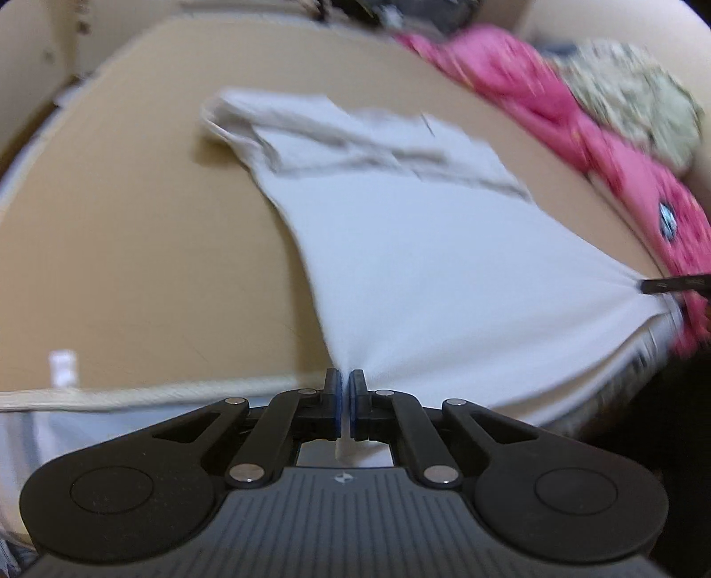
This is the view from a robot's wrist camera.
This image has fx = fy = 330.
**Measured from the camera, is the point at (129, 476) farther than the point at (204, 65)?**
no

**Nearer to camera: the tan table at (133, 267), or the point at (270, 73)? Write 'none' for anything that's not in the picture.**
The tan table at (133, 267).

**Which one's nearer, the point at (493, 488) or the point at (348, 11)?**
That would be the point at (493, 488).

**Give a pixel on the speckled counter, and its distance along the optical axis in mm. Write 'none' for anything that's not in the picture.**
none

